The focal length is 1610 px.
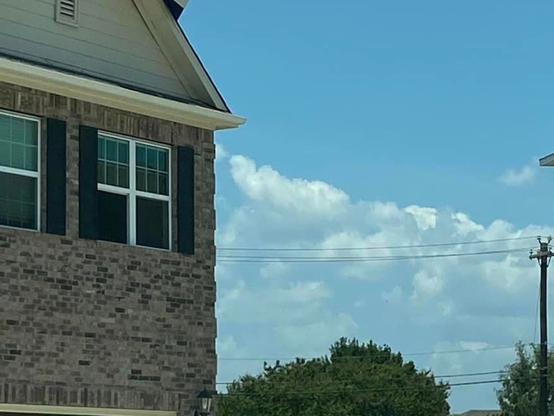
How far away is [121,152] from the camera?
2218 centimetres

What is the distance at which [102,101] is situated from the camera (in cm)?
2177

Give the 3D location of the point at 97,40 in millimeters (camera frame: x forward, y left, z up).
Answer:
(22271, 2477, 2307)

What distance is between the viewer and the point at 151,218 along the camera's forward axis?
2255 cm

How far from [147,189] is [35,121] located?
7.30 ft

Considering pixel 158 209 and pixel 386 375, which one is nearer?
pixel 158 209

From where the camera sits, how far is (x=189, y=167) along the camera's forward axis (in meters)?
23.1

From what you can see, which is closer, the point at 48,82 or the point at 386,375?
the point at 48,82

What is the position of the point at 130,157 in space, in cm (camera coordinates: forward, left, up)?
(2231, 202, 70)

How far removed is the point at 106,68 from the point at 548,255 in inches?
1157

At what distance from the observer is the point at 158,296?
883 inches

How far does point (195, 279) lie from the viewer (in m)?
23.0

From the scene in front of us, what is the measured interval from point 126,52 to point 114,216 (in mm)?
2386

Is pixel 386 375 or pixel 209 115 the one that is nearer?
pixel 209 115

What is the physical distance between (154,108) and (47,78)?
6.91 ft

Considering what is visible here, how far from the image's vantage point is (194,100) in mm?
23292

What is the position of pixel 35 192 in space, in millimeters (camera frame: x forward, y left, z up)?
(20950, 3126, 206)

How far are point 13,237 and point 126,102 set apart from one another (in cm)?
268

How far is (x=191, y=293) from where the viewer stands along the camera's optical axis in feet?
75.3

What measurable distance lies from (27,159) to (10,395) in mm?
3041

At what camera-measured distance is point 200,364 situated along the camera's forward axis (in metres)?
22.9
